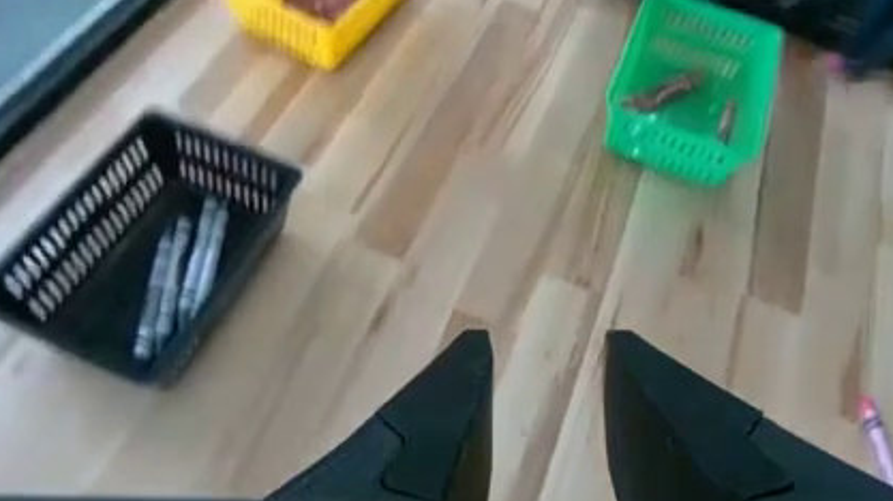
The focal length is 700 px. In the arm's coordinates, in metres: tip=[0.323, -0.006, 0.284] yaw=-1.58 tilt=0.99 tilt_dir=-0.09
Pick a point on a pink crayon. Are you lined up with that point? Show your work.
Pink crayon: at (868, 414)
Spot straight below the gripper: below the image
Offset right in the image ≈ 0.267 m
Offset up in the image ≈ 0.124 m
Image right, in the arm's axes = (cos(yaw), sin(yaw)) = (cos(-1.58), sin(-1.58)) = (-0.009, -1.000)
Image up, in the arm's axes = (-sin(yaw), cos(yaw)) = (1.000, -0.009)
Move = offset right * image right + offset up * image up = 0.267 * (-0.009, -1.000) + 0.124 * (1.000, -0.009) = (0.122, -0.268) m
New position = tip + move = (0.323, -0.006) + (0.122, -0.268) = (0.445, -0.274) m
Length of the move = sqrt(0.122^2 + (-0.268)^2) = 0.294 m
Lined up (within 0.02 m)? 0.294 >= 0.02, so no
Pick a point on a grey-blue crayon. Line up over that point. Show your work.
Grey-blue crayon: at (165, 243)
Spot straight below the gripper: below the image
Offset right in the image ≈ -0.184 m
Offset up in the image ≈ 0.211 m
Image right, in the arm's axes = (cos(yaw), sin(yaw)) = (cos(-1.58), sin(-1.58)) = (-0.009, -1.000)
Image up, in the arm's axes = (-sin(yaw), cos(yaw)) = (1.000, -0.009)
Move = offset right * image right + offset up * image up = -0.184 * (-0.009, -1.000) + 0.211 * (1.000, -0.009) = (0.213, 0.182) m
New position = tip + move = (0.323, -0.006) + (0.213, 0.182) = (0.536, 0.176) m
Length of the move = sqrt(0.213^2 + 0.182^2) = 0.280 m
Already lined up (within 0.02 m)? 0.280 >= 0.02, so no
